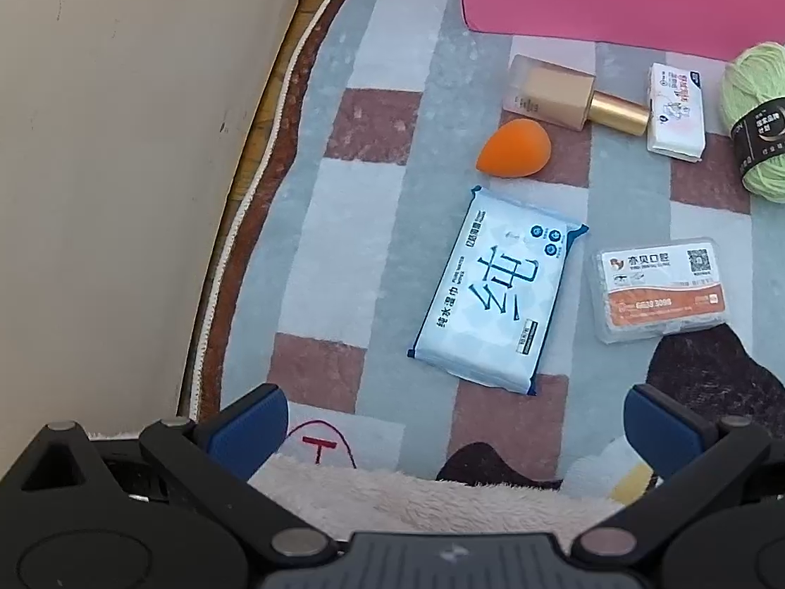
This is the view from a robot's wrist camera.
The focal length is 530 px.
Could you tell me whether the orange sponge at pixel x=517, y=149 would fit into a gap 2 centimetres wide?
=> Nope
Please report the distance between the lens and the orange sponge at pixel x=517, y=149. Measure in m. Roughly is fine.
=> ~0.35 metres
